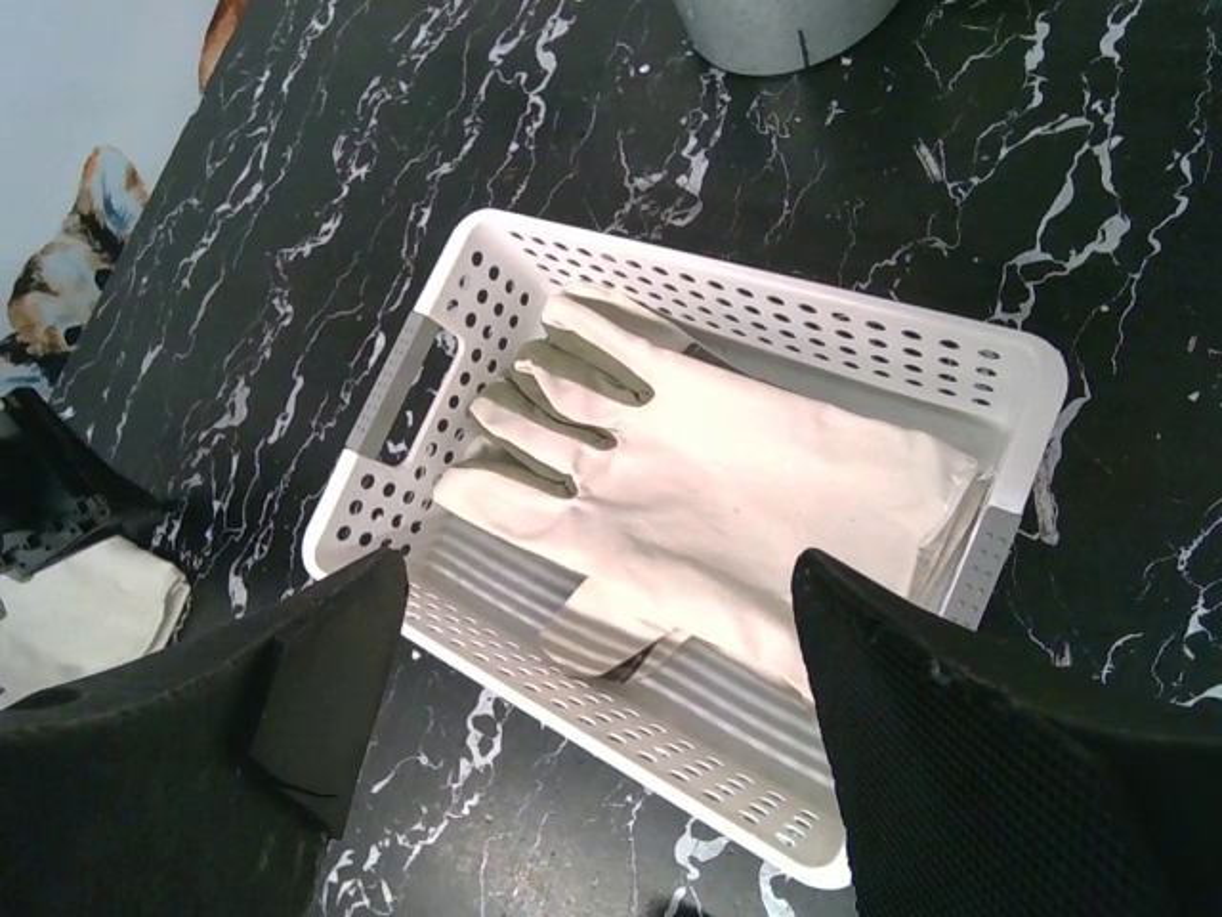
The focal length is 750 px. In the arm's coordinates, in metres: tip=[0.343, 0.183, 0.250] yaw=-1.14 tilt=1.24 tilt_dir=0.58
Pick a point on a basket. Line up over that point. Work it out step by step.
Basket: pixel (707, 734)
Going straight down, the gripper lands at: (806, 664)
Error right in the picture ≈ -0.048 m
Error up in the picture ≈ -0.031 m
Picture right, in the arm's axes = (cos(yaw), sin(yaw)) = (cos(-1.14), sin(-1.14)) = (0.418, -0.909)
Picture up, in the arm's axes = (-sin(yaw), cos(yaw)) = (0.909, 0.418)
Move = error right * picture right + error up * picture up = -0.048 * (0.418, -0.909) + (-0.031) * (0.909, 0.418) = (-0.048, 0.031) m
Goal = tip + move = (0.343, 0.183) + (-0.048, 0.031) = (0.295, 0.214) m
Distance to move = sqrt((-0.048)^2 + 0.031^2) = 0.057 m
Lined up to begin with (within 0.02 m)? 0.057 >= 0.02, so no
